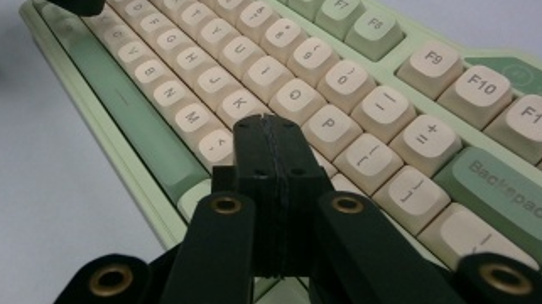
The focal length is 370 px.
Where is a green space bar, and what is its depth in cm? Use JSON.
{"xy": [178, 171], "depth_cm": 14.8}
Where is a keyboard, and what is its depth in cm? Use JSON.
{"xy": [230, 36], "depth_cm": 17.9}
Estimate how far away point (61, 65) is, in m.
0.205
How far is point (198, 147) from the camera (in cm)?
15.1
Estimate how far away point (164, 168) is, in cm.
15.0
